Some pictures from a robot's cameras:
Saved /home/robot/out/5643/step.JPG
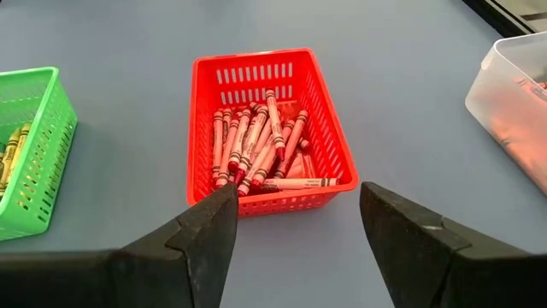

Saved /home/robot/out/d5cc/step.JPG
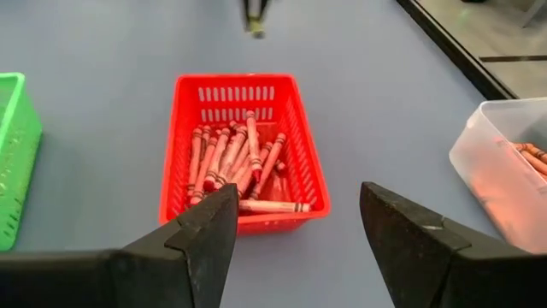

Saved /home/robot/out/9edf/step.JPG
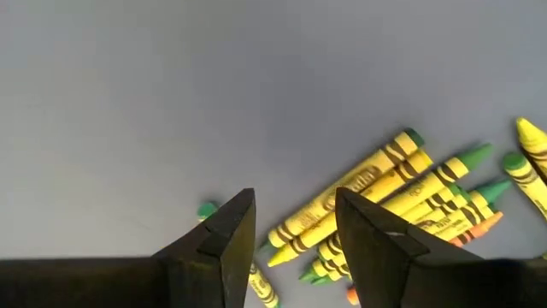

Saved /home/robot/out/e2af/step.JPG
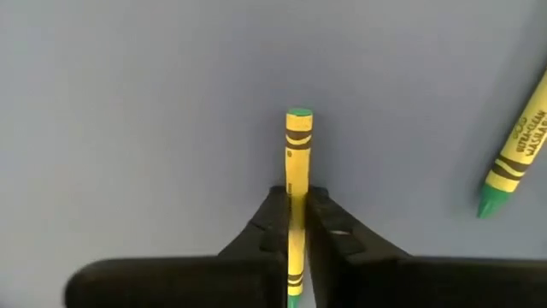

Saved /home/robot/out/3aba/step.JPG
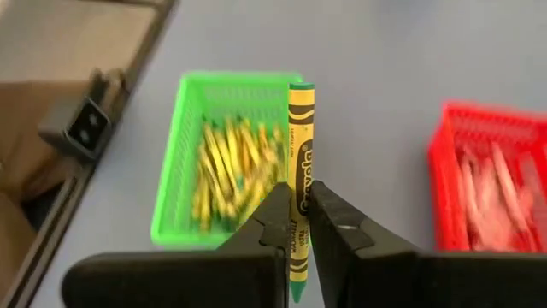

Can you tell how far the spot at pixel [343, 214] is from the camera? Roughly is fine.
The z-distance from the camera to the spot at pixel [343, 214] is 8cm.
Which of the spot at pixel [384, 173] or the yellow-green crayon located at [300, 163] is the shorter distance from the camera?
The spot at pixel [384, 173] and the yellow-green crayon located at [300, 163] differ in depth, and the closer of them is the yellow-green crayon located at [300, 163].
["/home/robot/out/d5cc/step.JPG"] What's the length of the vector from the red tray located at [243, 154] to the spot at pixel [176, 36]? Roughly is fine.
The spot at pixel [176, 36] lies at a distance from the red tray located at [243, 154] of about 25cm.
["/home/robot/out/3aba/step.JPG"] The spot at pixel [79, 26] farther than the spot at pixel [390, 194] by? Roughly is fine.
Subtracting the depth of the spot at pixel [390, 194] from that of the spot at pixel [79, 26] gives 97cm.
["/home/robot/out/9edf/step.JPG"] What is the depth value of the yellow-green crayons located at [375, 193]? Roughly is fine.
Along the camera's viewing axis, the yellow-green crayons located at [375, 193] are 12cm out.
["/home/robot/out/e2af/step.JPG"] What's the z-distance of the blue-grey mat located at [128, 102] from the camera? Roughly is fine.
The blue-grey mat located at [128, 102] sits 9cm from the camera.
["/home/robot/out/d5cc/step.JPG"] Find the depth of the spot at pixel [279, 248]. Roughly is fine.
The depth of the spot at pixel [279, 248] is 23cm.
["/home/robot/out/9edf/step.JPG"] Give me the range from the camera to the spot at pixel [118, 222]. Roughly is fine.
The spot at pixel [118, 222] is at a depth of 13cm.
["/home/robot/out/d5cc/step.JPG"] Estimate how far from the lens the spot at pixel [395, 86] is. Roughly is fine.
The spot at pixel [395, 86] sits 37cm from the camera.
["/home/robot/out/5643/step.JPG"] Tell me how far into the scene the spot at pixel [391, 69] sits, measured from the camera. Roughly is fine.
From the lens, the spot at pixel [391, 69] is about 33cm away.
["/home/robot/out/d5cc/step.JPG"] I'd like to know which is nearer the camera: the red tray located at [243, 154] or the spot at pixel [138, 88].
The red tray located at [243, 154] and the spot at pixel [138, 88] differ in depth, and the closer of them is the red tray located at [243, 154].
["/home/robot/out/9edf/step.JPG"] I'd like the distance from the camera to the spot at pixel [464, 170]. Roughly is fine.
The z-distance from the camera to the spot at pixel [464, 170] is 12cm.
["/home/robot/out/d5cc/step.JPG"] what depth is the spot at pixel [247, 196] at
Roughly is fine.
The spot at pixel [247, 196] appears at a camera distance of 24cm.
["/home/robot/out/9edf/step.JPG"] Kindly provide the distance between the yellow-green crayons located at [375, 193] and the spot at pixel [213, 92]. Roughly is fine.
A string stretched from the yellow-green crayons located at [375, 193] to the spot at pixel [213, 92] would measure 8cm.
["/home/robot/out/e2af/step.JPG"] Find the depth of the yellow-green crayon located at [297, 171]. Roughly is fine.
In camera coordinates, the yellow-green crayon located at [297, 171] has a depth of 9cm.
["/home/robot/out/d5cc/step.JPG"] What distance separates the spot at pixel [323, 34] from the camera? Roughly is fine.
Measured from the camera, the spot at pixel [323, 34] is 44cm away.
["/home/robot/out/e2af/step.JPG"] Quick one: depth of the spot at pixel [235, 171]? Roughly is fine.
Looking through the camera, the spot at pixel [235, 171] is about 10cm away.
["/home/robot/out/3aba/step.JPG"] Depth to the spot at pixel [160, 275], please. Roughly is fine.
The camera depth at the spot at pixel [160, 275] is 3cm.
